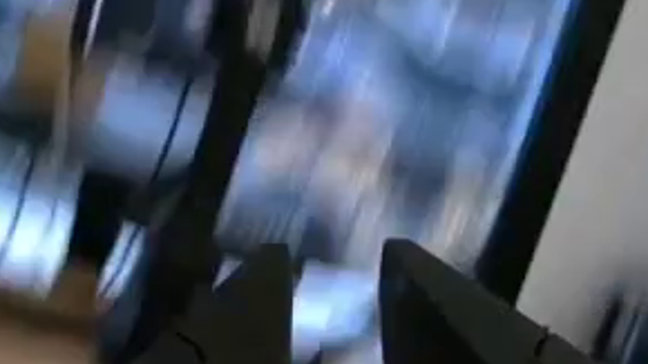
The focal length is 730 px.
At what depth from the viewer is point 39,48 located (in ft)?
4.625

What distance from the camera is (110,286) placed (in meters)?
0.949

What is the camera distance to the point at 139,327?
2.787ft

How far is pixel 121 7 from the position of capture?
4.370 ft

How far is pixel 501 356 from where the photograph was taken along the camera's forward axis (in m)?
0.071

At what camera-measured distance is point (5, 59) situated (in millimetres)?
1432

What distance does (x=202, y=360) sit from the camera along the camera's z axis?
0.068 m

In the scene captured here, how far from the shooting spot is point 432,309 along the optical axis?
3.25 inches

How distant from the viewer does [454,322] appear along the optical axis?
0.078 metres
